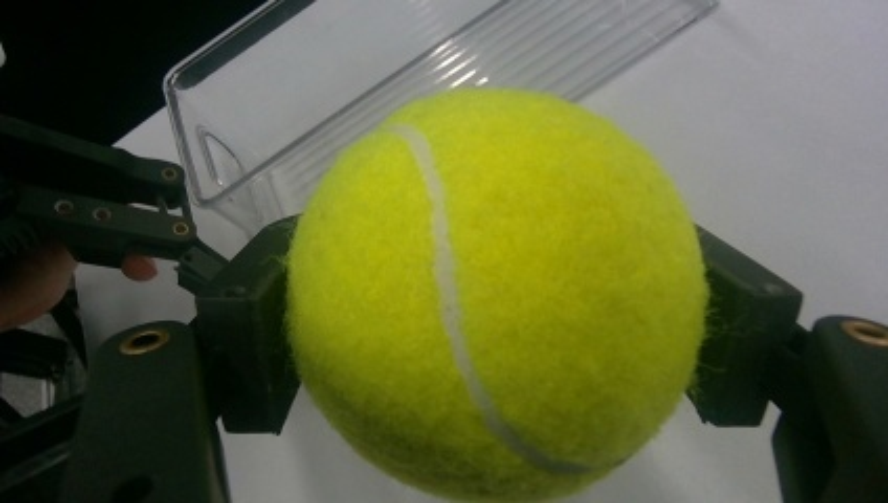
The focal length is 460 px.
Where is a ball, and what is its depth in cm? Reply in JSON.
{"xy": [493, 288], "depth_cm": 5.6}
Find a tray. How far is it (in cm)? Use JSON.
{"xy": [419, 72], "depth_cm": 27.8}
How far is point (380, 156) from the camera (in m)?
0.066
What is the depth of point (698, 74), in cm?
21.4
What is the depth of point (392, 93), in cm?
27.6
